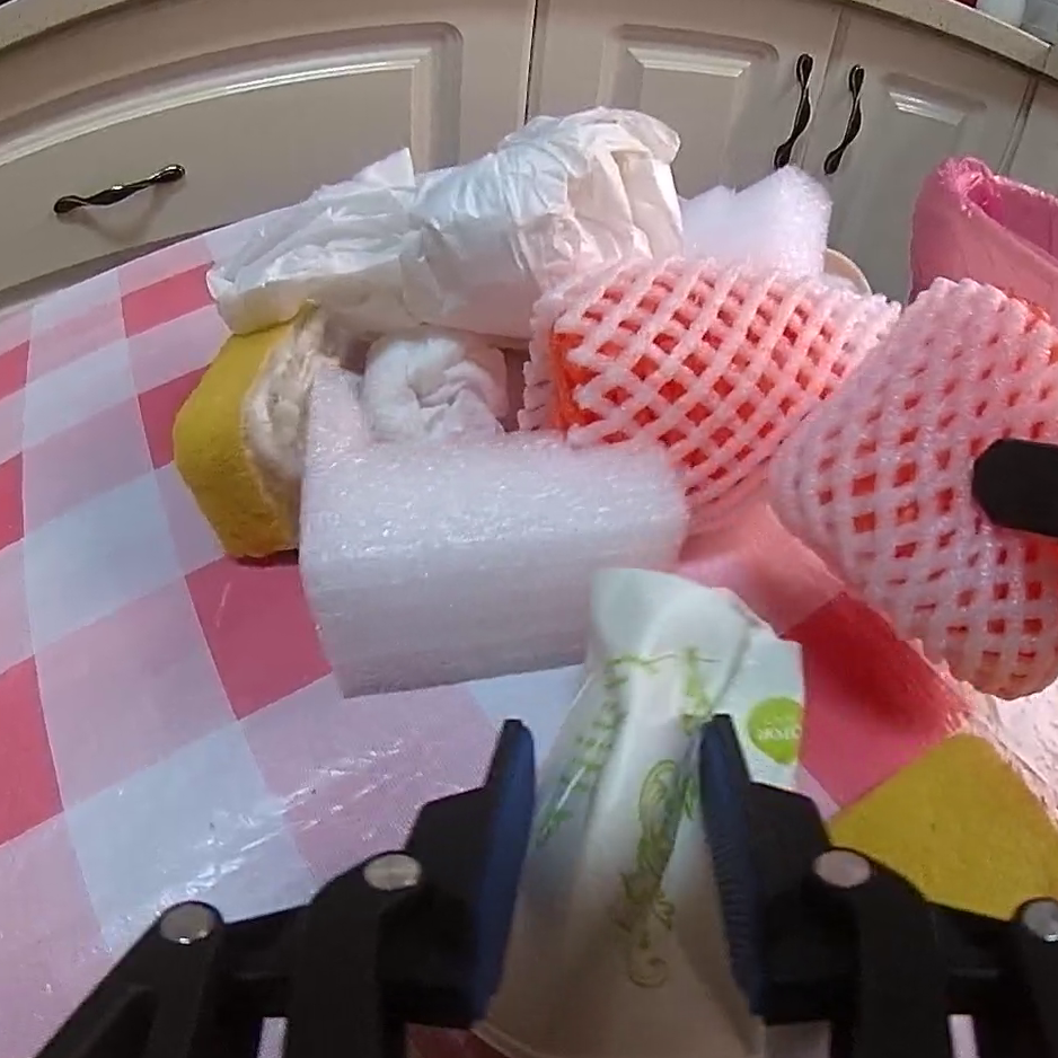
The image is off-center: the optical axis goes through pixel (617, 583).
**so where's the yellow sponge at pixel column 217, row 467 relative to the camera? x, y, z please, in m, axes x right, y down, z forward.**
(-0.101, -0.026, 0.153)

